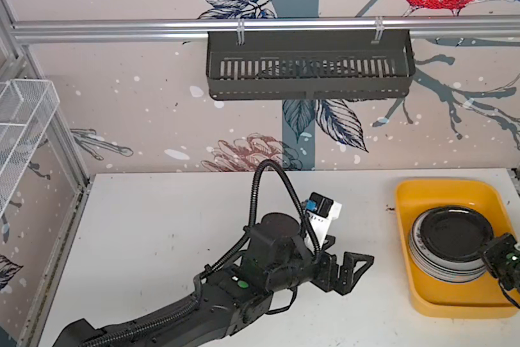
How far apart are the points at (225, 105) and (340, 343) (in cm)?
60.7
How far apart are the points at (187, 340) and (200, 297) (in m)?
0.059
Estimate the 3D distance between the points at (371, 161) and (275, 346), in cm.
57.0
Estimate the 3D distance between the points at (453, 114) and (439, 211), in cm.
26.7
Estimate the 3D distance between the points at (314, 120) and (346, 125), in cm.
8.3
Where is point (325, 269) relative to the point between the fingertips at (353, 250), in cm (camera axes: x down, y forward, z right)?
2.2, -8.6, -5.7
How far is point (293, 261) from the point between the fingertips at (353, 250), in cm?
14.6
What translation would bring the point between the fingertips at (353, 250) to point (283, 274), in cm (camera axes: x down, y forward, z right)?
2.6, -11.7, -12.2
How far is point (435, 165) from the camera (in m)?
1.255
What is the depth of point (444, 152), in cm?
122.1
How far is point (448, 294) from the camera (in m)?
0.989
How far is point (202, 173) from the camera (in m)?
1.247
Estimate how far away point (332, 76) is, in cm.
106.2
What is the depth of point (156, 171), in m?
1.271
